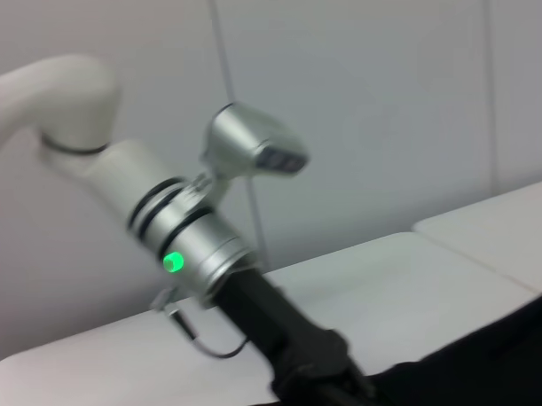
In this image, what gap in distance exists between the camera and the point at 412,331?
0.55m

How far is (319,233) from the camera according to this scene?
84.8 cm

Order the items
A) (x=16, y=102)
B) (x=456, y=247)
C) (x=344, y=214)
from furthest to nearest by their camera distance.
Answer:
1. (x=344, y=214)
2. (x=456, y=247)
3. (x=16, y=102)

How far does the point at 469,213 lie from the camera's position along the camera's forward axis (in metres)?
0.82

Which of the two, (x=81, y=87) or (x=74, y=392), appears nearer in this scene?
(x=81, y=87)

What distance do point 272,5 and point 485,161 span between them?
423 millimetres

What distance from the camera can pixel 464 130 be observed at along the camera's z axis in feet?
2.78

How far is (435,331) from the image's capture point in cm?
54.4

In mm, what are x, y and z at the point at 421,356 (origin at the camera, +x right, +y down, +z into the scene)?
(143, 146, 511)

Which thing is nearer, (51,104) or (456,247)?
(51,104)

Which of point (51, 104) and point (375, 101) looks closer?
point (51, 104)

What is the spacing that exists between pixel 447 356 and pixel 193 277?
0.25m

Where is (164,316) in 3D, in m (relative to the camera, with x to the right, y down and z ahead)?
(-0.139, 0.149, 0.705)

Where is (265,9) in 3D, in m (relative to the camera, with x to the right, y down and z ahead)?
(-0.007, -0.260, 0.727)

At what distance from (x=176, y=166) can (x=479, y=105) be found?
18.63 inches

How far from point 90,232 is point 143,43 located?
268 millimetres

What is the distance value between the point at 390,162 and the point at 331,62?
184mm

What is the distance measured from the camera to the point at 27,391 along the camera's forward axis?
597 mm

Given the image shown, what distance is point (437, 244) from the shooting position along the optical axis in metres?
0.74

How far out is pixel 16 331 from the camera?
772 mm

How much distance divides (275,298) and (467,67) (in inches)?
22.38

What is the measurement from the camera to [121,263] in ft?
2.56

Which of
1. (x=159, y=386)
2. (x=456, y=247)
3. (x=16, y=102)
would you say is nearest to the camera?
(x=16, y=102)
